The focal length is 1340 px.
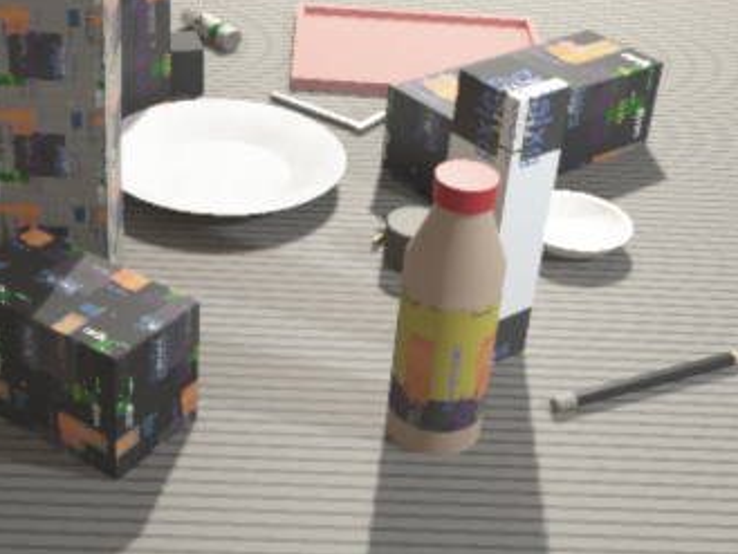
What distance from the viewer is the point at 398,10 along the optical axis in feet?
3.936

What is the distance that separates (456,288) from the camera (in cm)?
64.1

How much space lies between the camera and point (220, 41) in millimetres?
1111

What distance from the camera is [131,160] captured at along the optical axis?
917mm

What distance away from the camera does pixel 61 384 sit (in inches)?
25.44

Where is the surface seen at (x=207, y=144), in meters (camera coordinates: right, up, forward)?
(-0.116, 0.095, 0.961)

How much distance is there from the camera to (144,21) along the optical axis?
3.101 feet

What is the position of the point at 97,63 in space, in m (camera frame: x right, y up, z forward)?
(-0.135, 0.107, 0.664)

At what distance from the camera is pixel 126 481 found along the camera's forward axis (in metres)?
0.656

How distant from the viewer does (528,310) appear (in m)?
0.764

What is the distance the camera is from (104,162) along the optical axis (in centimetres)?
69.3
